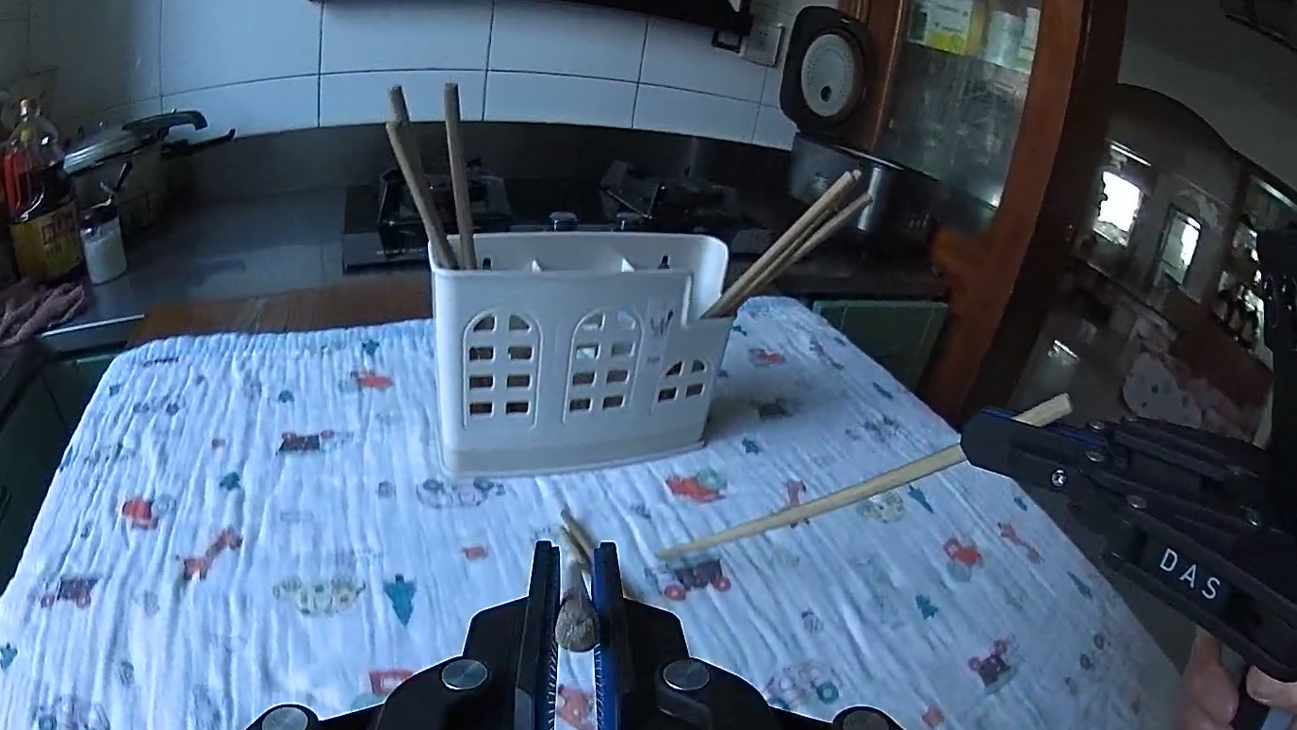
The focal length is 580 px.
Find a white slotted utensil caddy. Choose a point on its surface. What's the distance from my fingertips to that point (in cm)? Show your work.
Where the fingertips would meet: at (576, 565), depth ≈ 13.1 cm
White slotted utensil caddy: at (579, 351), depth ≈ 34.5 cm
Ahead = object depth - fingertip depth = 34.5 - 13.1 = 21.4 cm
Right of the fingertips ≈ 0.1 cm
Down from the fingertips ≈ -7.2 cm
Straight-line distance = sqrt(ahead^2 + right^2 + down^2) = sqrt(21.4^2 + 0.1^2 + (-7.2)^2) = 22.6 cm
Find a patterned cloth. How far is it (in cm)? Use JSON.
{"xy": [249, 534], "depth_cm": 31.3}
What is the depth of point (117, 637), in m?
0.228
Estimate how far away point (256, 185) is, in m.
0.940
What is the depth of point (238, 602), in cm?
26.9
